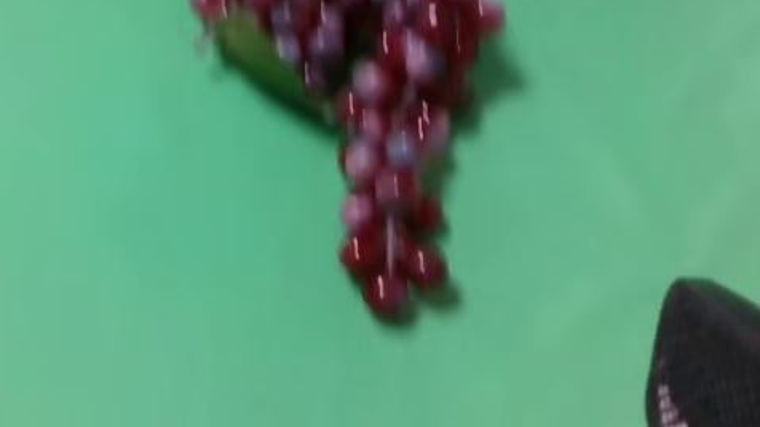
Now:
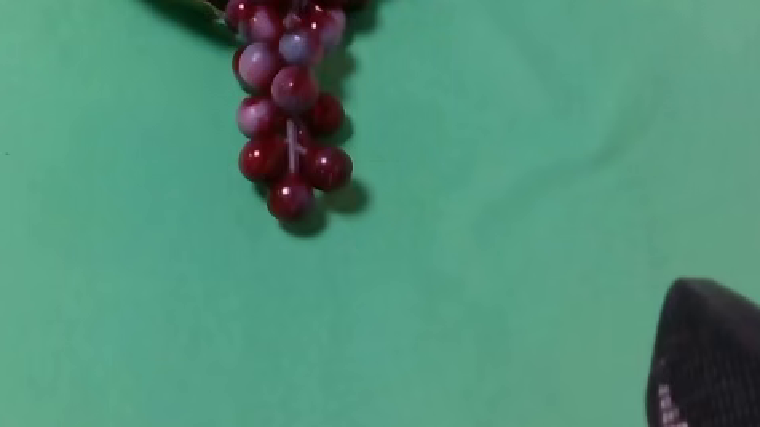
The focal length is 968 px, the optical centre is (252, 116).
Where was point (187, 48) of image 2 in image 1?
[296, 138]
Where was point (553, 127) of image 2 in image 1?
[648, 247]
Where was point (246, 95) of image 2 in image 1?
[350, 190]
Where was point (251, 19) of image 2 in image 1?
[360, 118]
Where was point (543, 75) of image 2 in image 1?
[642, 195]
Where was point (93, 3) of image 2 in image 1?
[207, 89]
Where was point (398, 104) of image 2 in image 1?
[495, 210]
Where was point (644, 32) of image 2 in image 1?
[746, 160]
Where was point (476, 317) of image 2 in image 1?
out of view
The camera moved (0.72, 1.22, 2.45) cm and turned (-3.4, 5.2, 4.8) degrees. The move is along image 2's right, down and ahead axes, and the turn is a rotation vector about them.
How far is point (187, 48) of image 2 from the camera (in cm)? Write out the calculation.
In image 1: (296, 138)
Lens distortion: small
With the camera's turn undone = (296, 138) rotated by (3.4, -5.2, -4.8) degrees = (207, 80)
Disparity in y = 80 − 48 = 32 px
Pixels from centre = 80 − 116 = -36 px
Depth = (focal length × move down − pixels from centre × move ahead) ÷ disparity = (968 × 1.22 − (-36) × 2.45) ÷ 32 = (1180.96 − (-88.2)) ÷ 32 = 1269.16 ÷ 32 = 39.7 cm
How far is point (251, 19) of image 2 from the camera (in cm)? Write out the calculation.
In image 1: (360, 118)
Lens distortion: small
With the camera's turn undone = (360, 118) rotated by (3.4, -5.2, -4.8) degrees = (269, 55)
Disparity in y = 55 − 19 = 36 px
Pixels from centre = 55 − 116 = -61 px
Depth = (focal length × move down − pixels from centre × move ahead) ÷ disparity = (968 × 1.22 − (-61) × 2.45) ÷ 36 = (1180.96 − (-149.45)) ÷ 36 = 1330.41 ÷ 36 = 37.0 cm
